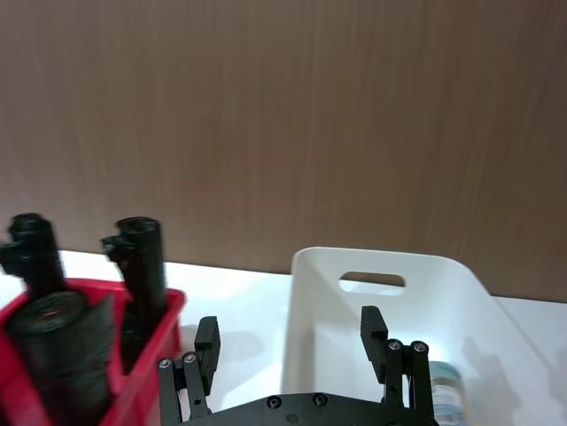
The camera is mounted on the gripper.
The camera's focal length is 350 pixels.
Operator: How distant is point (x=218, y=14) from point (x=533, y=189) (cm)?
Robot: approx. 46.6 cm
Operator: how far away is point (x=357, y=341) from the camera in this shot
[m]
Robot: approx. 0.431 m
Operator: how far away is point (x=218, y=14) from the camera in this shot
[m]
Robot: approx. 0.424 m
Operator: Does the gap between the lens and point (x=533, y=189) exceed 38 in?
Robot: no
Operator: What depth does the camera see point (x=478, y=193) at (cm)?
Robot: approx. 47.2 cm
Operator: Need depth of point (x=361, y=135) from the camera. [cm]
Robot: approx. 46.1 cm
